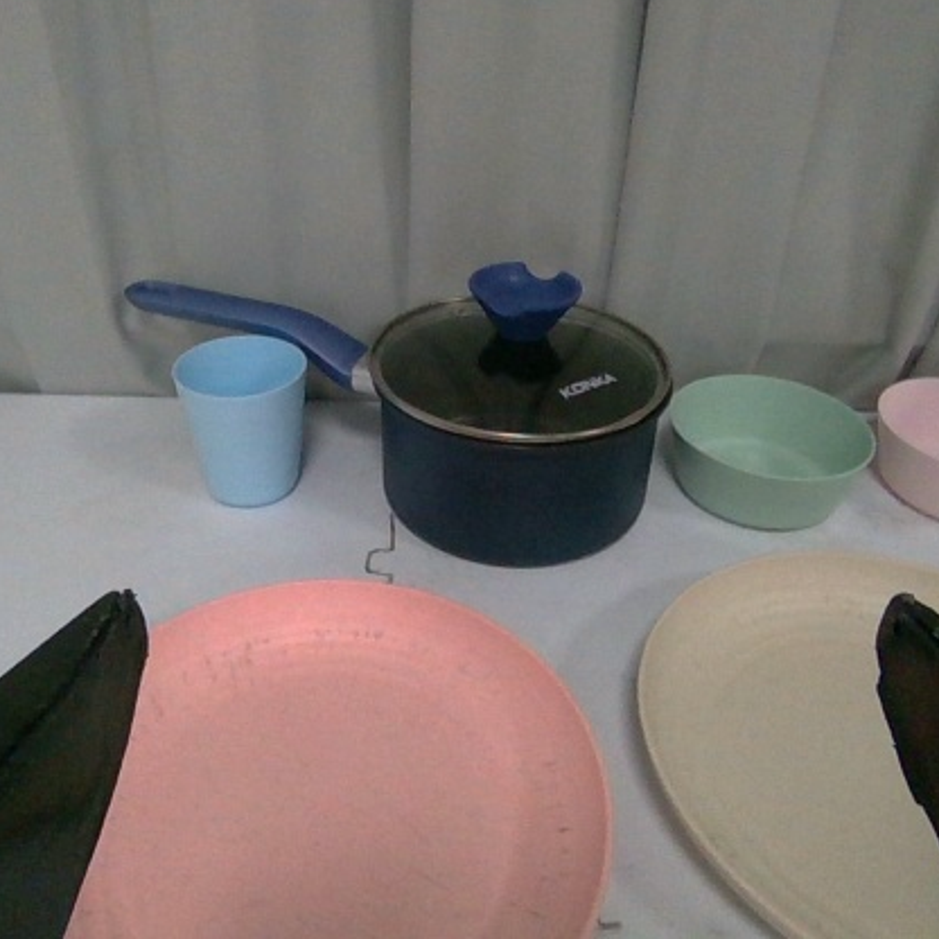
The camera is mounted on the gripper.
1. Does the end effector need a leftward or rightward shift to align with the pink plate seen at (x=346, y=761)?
left
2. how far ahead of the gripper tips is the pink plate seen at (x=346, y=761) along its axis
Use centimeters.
17.9 cm
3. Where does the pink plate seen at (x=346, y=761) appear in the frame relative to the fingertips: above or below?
below
